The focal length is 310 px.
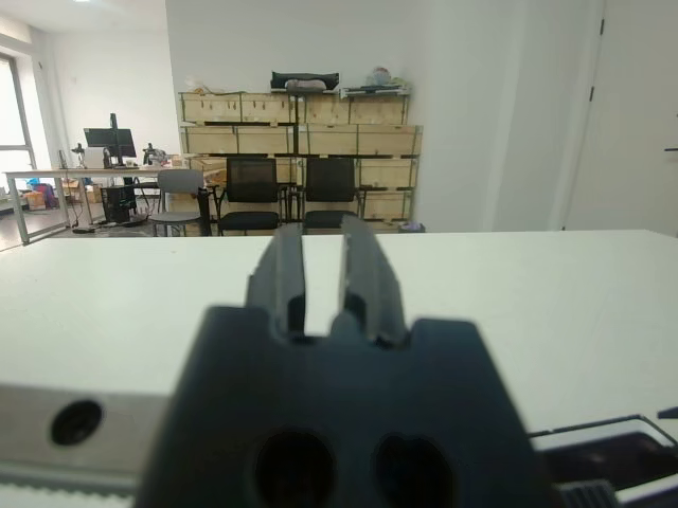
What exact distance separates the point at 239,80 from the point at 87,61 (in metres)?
2.865

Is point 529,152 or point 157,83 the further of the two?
point 157,83

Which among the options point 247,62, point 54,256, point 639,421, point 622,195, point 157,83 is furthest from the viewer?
point 157,83

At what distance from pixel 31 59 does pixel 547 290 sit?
6.159 m

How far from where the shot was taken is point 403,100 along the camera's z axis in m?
2.872

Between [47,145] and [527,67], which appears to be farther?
[47,145]

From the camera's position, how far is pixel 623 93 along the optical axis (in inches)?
70.19

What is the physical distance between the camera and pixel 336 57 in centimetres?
286.2

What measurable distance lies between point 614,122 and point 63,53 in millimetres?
6107

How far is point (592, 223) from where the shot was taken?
80.77 inches

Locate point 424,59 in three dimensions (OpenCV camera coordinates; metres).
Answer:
(0.852, -1.610, 2.562)

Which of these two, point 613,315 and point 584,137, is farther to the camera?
point 584,137

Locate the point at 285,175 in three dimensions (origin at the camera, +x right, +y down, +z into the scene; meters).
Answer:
(-0.346, -0.794, 3.085)

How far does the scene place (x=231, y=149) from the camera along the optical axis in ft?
10.045

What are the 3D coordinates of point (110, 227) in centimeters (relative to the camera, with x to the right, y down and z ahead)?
(-240.6, -32.6, 357.9)

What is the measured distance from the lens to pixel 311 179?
2.895 m

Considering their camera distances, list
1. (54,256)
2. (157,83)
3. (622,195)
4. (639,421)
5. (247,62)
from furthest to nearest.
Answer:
(157,83)
(247,62)
(622,195)
(54,256)
(639,421)

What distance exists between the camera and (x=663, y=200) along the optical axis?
60.59 inches

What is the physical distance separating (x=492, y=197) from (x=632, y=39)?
118.1cm

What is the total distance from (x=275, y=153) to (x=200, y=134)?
753 millimetres

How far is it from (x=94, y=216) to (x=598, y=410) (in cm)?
479.2

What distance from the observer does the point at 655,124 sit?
1578 millimetres

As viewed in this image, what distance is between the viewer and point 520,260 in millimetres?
513
